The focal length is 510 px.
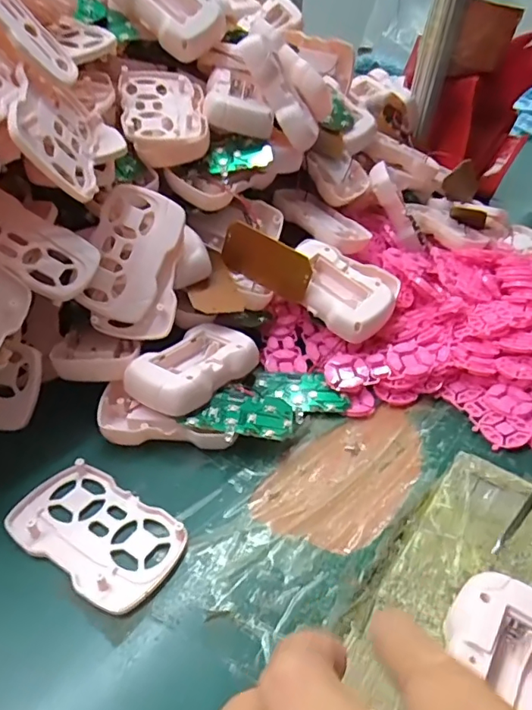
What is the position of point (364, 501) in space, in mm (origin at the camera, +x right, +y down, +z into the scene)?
(57, 86, 291)

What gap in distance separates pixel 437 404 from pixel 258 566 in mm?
186

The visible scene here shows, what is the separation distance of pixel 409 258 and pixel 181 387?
252 mm

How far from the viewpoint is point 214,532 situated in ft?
0.871

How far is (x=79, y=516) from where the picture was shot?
0.264 m

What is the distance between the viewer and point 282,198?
43.9 centimetres

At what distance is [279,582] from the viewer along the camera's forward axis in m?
0.245

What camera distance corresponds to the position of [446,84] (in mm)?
631

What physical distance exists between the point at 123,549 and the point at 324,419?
15.3cm

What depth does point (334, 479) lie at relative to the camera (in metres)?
0.304

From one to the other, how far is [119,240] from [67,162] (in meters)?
0.062

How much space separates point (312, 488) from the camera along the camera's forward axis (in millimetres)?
297

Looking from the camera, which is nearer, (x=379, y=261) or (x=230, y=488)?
(x=230, y=488)

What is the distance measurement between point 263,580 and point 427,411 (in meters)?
0.177

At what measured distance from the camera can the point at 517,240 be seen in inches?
23.27

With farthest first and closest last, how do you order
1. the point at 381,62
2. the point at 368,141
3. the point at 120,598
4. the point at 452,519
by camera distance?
1. the point at 381,62
2. the point at 368,141
3. the point at 452,519
4. the point at 120,598

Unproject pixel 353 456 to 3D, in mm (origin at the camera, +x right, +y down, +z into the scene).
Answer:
(56, 65, 320)

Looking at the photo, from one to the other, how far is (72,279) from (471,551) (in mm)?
263

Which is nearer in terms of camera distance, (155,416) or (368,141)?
(155,416)

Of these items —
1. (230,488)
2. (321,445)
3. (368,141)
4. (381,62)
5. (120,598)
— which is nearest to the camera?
(120,598)

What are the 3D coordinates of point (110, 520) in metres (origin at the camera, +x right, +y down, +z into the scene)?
(-0.082, 0.087, 0.263)

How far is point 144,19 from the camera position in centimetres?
38.8
